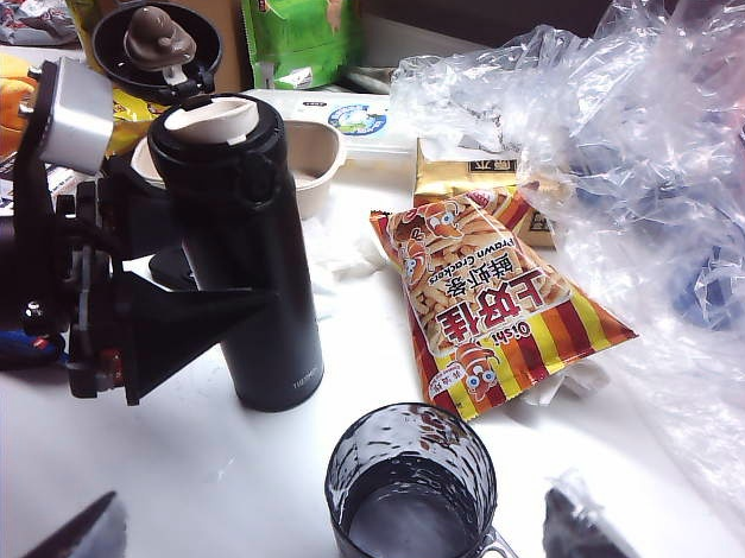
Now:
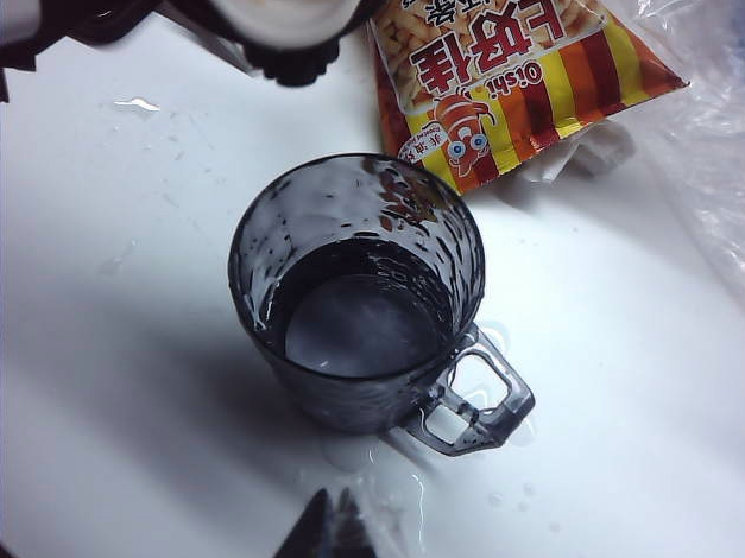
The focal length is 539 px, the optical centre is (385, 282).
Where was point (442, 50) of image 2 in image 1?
[458, 313]
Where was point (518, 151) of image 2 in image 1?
[519, 382]
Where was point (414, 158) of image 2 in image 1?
[441, 388]
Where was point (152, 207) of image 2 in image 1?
[245, 427]
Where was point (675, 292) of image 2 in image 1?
[655, 495]
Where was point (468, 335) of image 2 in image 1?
[488, 535]
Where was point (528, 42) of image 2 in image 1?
[518, 308]
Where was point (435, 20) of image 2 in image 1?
[452, 293]
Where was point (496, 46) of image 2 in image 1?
[495, 311]
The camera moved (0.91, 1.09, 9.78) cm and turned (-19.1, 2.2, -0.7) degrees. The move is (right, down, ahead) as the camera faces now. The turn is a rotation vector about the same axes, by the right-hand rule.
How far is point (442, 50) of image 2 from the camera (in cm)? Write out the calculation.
Same point in image 1: (458, 313)
Lens distortion: small
Without the rotation = (458, 313) rotated by (19.1, -2.2, 0.7) degrees = (440, 130)
Disparity in y = 130 - 50 = 80 px
Pixels from centre = 130 - 282 = -152 px
Depth = (focal length × move down - pixels from centre × move ahead) / disparity = (539 × 1.09 - (-152) × 9.78) / 80 = (587.51 - (-1486.56)) / 80 = 2074.07 / 80 = 25.9 cm
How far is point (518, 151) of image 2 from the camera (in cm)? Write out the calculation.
Same point in image 1: (519, 382)
Lens distortion: small
Without the rotation = (519, 382) rotated by (19.1, -2.2, 0.7) degrees = (496, 202)
Disparity in y = 202 - 151 = 51 px
Pixels from centre = 202 - 282 = -80 px
Depth = (focal length × move down - pixels from centre × move ahead) / disparity = (539 × 1.09 - (-80) × 9.78) / 51 = (587.51 - (-782.4)) / 51 = 1369.91 / 51 = 26.9 cm
